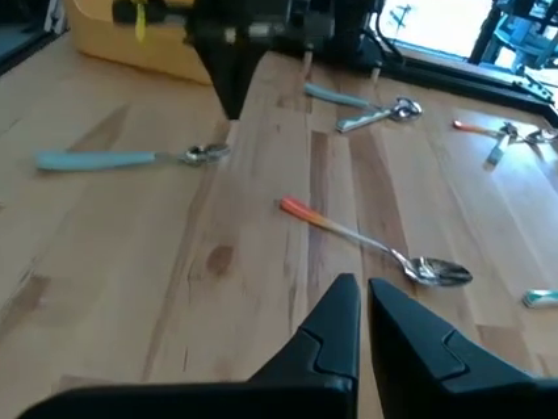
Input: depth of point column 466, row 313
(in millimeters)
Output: roughly 315 mm
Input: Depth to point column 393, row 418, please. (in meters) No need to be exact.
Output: roughly 0.08 m
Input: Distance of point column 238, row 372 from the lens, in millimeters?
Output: roughly 253 mm
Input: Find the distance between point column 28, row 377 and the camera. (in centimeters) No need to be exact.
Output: roughly 24 cm
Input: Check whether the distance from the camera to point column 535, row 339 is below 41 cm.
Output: yes
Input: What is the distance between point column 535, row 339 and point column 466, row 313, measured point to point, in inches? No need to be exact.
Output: roughly 2 in
